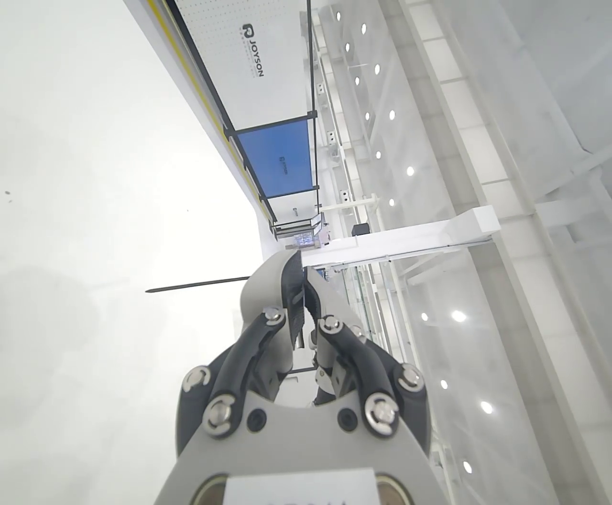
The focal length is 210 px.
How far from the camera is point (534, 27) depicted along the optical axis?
240.1cm

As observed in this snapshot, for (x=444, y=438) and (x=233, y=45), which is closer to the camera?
(x=233, y=45)

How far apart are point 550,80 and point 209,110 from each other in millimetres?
3639

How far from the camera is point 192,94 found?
1.644m

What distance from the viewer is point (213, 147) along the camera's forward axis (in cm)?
44.8

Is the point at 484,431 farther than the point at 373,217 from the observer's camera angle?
No

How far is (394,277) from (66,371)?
184.08 inches

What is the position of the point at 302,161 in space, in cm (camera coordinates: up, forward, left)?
(103.6, 231.3, -2.8)

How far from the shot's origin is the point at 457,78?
327.3cm

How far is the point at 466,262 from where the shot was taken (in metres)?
3.135

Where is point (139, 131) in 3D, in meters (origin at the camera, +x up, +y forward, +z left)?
(0.134, 0.228, 0.172)

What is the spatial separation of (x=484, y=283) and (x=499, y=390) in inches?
54.57

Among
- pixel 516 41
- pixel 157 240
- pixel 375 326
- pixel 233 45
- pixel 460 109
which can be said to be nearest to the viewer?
pixel 157 240

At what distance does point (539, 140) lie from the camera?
2.533 metres

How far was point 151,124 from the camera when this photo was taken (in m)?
0.249

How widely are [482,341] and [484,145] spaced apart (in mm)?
2770

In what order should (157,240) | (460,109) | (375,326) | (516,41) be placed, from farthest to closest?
(375,326), (460,109), (516,41), (157,240)

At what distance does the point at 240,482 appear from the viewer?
0.048 m

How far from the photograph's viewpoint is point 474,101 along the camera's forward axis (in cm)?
319.7

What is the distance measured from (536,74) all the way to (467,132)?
2.511 feet

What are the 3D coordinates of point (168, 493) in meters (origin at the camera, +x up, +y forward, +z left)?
(-0.053, 0.048, 0.030)

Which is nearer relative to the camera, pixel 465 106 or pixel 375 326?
pixel 465 106

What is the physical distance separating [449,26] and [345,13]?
2.633 metres
